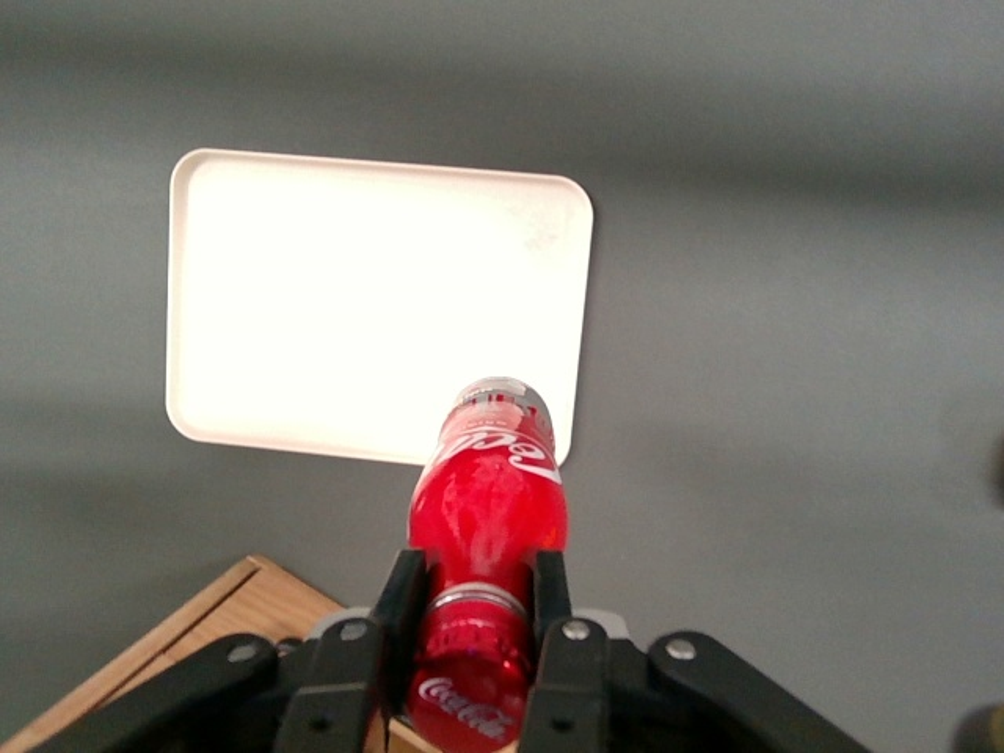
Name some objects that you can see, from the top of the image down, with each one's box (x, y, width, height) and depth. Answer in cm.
1. white rectangular tray: [166, 149, 427, 315]; 55.4 cm
2. wooden box: [0, 555, 439, 198]; 53.0 cm

